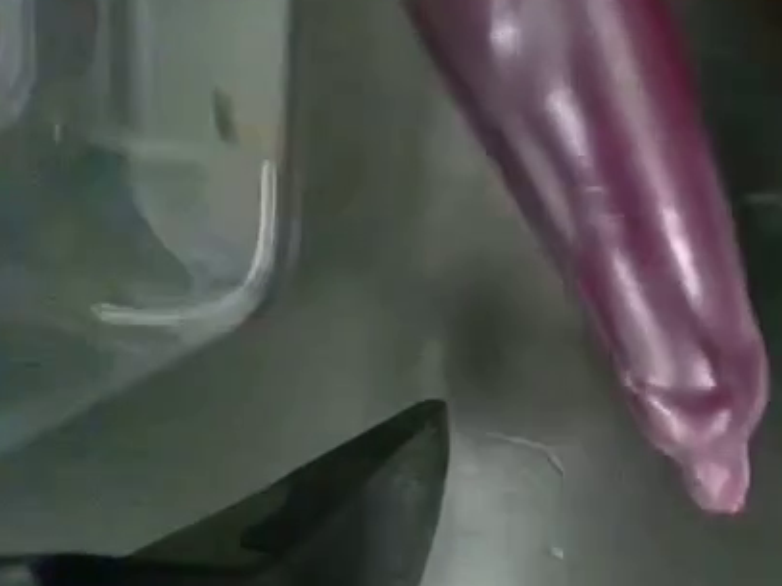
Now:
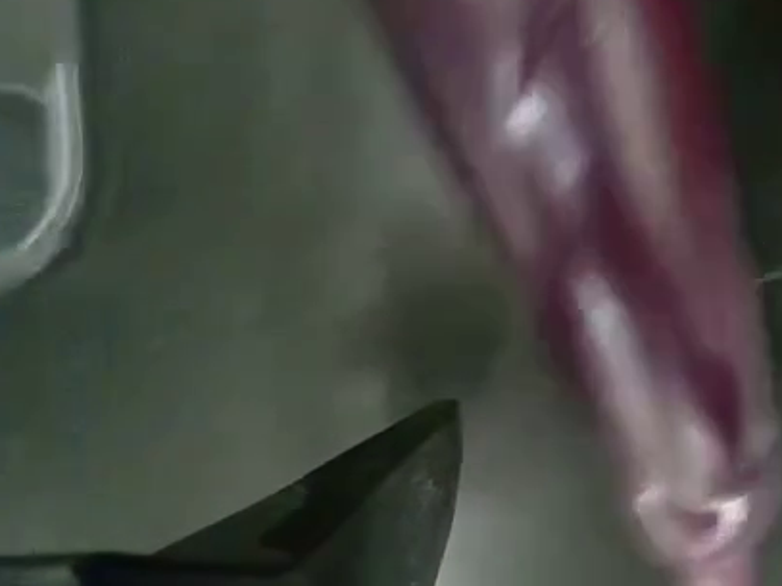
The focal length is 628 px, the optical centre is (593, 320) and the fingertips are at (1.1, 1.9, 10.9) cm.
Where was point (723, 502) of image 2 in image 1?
[715, 394]
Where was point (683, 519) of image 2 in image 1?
[683, 405]
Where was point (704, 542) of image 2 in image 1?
[703, 430]
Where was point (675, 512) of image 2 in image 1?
[677, 397]
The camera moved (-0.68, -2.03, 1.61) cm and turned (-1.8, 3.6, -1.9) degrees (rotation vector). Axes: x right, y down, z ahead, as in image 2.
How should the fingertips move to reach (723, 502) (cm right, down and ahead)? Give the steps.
In image 1: (715, 394)
Lens distortion: small
With the camera's turn undone = (715, 394) rotated by (1.8, -3.6, 1.9) degrees = (672, 377)
Parallax in y = 377 - 502 = -125 px
Pixels from centre = 377 - 320 = 57 px
Depth = (focal length * move down - pixels from centre * move ahead) / parallax = (628 * (-2.03) - 57 * 1.61) / (-125) = (-1274.84 - 91.77) / (-125) = -1366.61 / (-125) = 10.9 cm
Right of the camera = (x - centre x) * depth / focal length = (723 - 593) * 10.9 / 628 = 2.3 cm
Down from the camera = (y - centre y) * depth / focal length = (502 - 320) * 10.9 / 628 = 3.2 cm
Offset = (right, down, depth) - fingertips = (2.3, 3.2, 10.9) - (1.1, 1.9, 10.9) = (1.2, 1.3, 0.0) cm
If I closed now, would that point be between the fingertips? maybe
